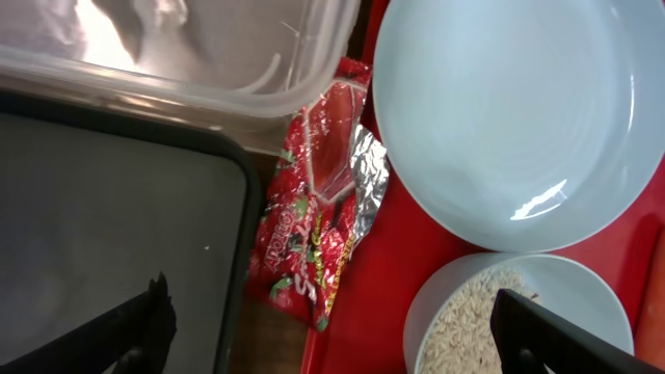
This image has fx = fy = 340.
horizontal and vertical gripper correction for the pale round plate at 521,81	Right: 117 mm / up: 41 mm.
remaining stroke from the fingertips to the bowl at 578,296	69 mm.
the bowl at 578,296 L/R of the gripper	Right.
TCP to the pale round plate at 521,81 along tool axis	144 mm.
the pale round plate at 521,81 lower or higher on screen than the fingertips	Higher.
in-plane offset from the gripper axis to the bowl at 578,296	Right: 137 mm / down: 63 mm.
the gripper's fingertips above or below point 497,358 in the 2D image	Above.
